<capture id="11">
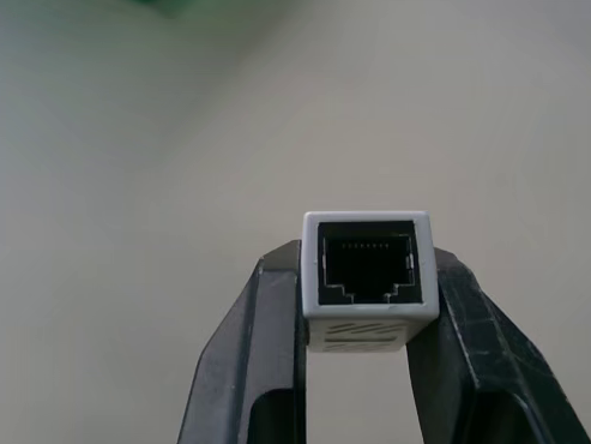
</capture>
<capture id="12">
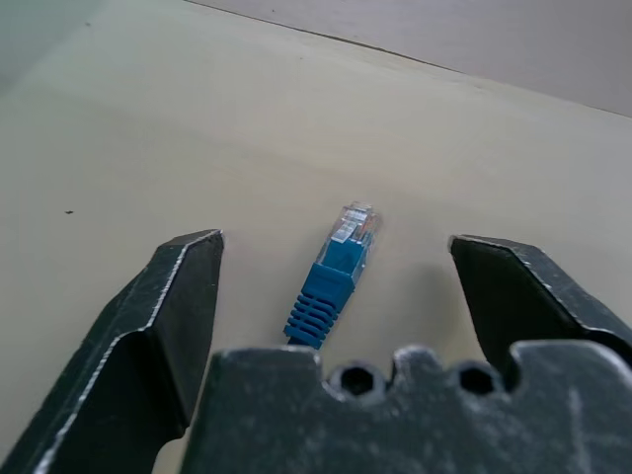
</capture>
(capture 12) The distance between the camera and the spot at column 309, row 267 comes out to one hundred ten millimetres.
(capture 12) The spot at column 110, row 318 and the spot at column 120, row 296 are five millimetres apart.
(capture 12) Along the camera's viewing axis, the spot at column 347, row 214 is one hundred twelve millimetres out.
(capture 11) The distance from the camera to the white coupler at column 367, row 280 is seventy-six millimetres.
